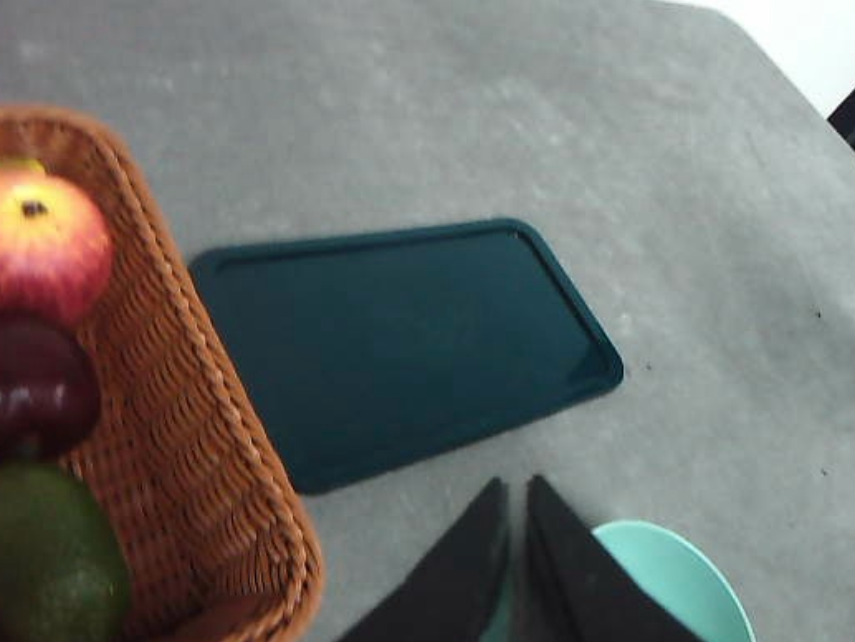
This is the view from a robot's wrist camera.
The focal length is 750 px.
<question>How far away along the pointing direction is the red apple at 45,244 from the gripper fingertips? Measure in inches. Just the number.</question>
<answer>8.1</answer>
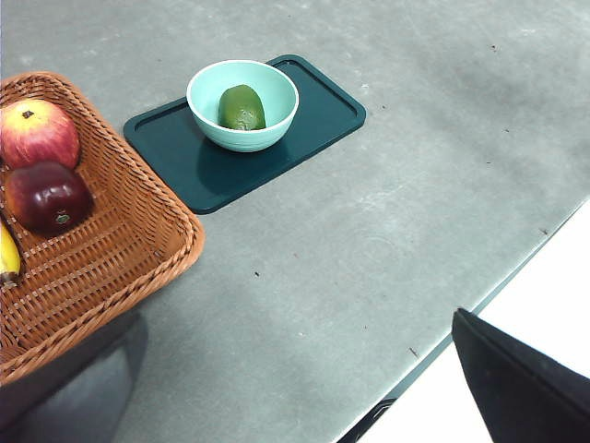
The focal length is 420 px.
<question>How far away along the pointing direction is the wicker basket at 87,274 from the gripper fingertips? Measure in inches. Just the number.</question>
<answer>9.0</answer>
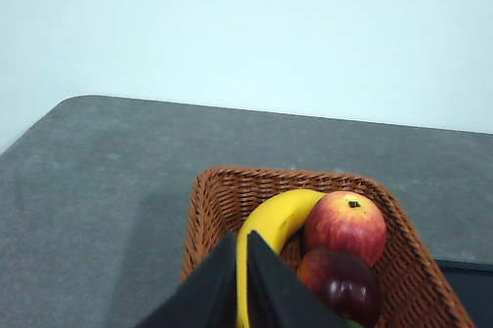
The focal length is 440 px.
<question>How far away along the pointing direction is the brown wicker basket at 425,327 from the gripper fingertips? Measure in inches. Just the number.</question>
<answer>5.7</answer>
